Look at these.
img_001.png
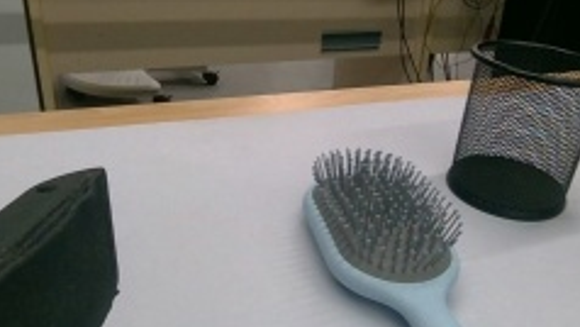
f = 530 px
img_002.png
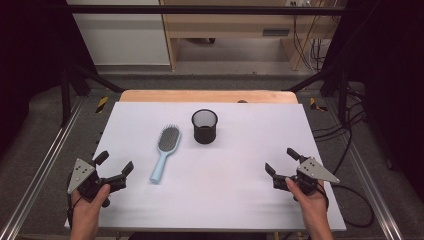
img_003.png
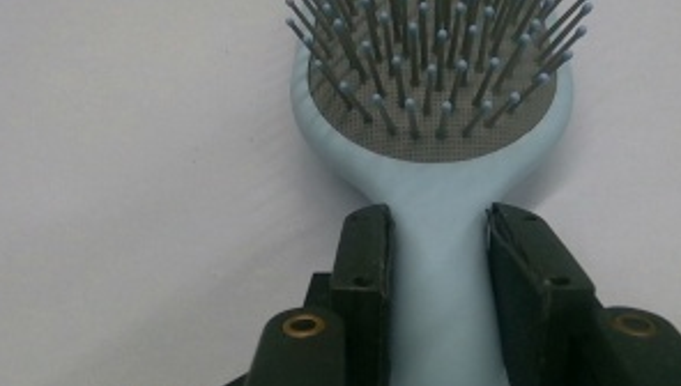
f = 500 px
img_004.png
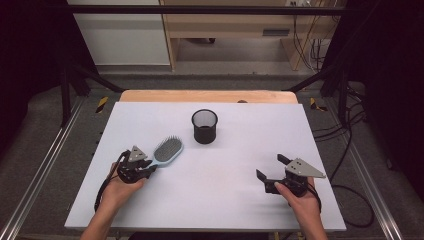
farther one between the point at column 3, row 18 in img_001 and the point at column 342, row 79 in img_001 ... the point at column 342, row 79 in img_001
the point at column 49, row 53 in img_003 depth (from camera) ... 18 centimetres
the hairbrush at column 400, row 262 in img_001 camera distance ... 26 centimetres
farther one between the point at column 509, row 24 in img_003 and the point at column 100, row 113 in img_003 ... the point at column 100, row 113 in img_003
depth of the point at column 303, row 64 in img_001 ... 261 centimetres
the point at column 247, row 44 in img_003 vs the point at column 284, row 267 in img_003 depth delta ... 4 centimetres
